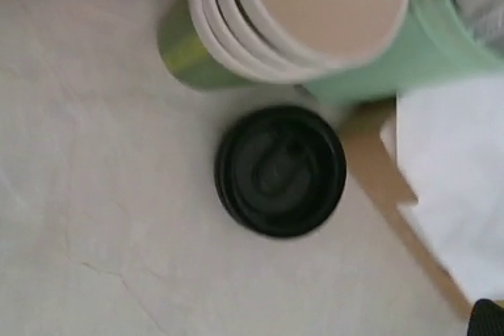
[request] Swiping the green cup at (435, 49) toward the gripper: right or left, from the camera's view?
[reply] Left
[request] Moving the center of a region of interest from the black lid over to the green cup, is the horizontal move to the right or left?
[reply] Right
